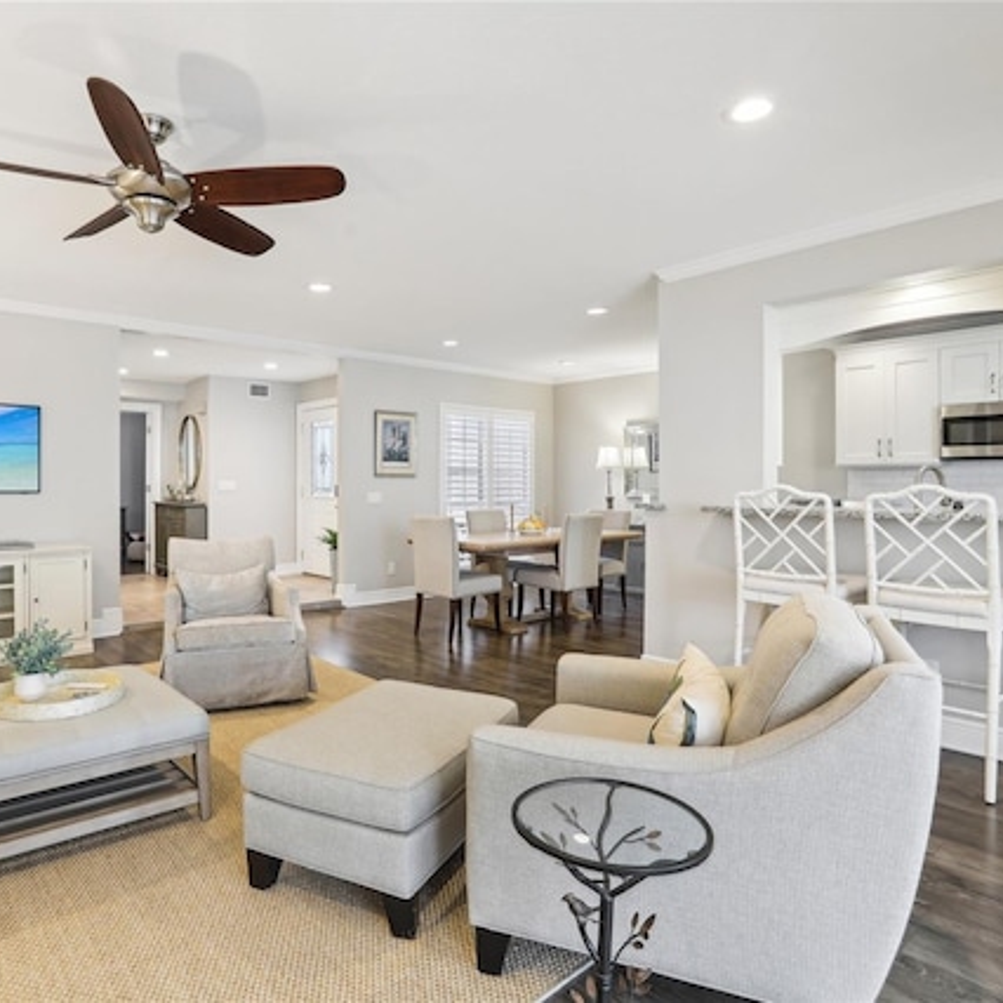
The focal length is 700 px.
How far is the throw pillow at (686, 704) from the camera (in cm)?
167.0
